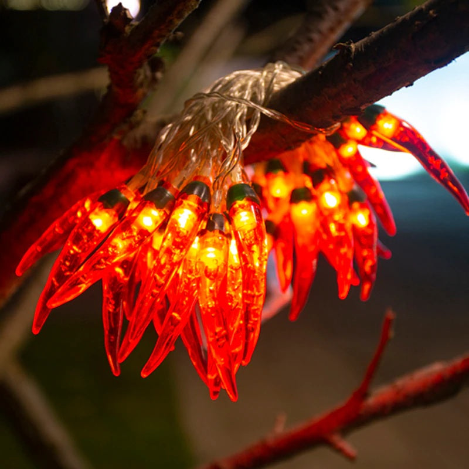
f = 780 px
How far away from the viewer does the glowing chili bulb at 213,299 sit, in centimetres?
28.4 cm.
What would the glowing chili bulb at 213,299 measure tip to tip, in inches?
2.6 in.
